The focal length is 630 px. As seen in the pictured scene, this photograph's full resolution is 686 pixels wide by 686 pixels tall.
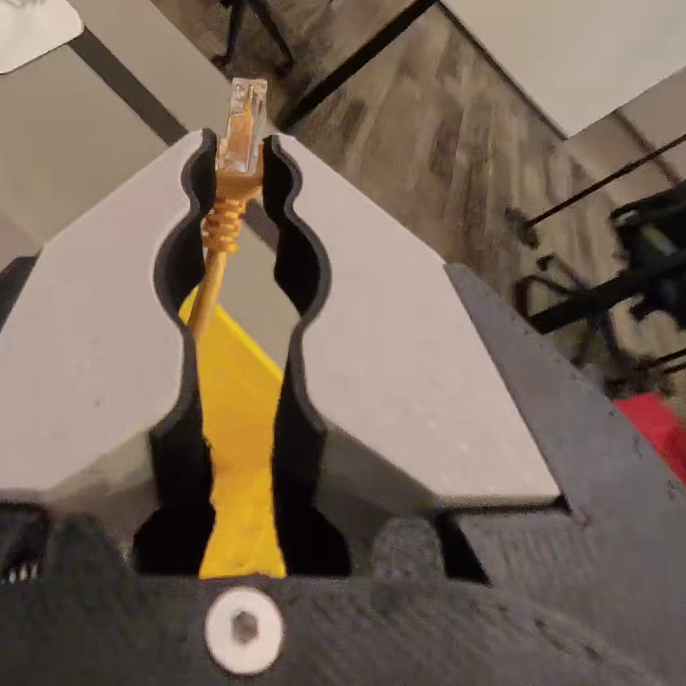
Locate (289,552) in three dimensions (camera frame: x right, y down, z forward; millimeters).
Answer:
(-41, 126, 442)

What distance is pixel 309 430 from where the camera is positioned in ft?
0.246

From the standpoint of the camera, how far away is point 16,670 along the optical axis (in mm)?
50

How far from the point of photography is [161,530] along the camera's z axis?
44.8 cm

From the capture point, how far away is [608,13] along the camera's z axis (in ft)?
13.602

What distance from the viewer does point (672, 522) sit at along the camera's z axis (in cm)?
7.3

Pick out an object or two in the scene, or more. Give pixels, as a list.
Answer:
- orange ethernet cord (234,184)

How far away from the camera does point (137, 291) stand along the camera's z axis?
0.085 m

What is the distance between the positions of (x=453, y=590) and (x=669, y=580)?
0.071ft

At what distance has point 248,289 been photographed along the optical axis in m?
0.619

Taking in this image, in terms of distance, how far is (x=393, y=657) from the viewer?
5.6cm

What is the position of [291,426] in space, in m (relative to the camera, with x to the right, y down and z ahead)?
(-0.007, 0.009, 0.080)
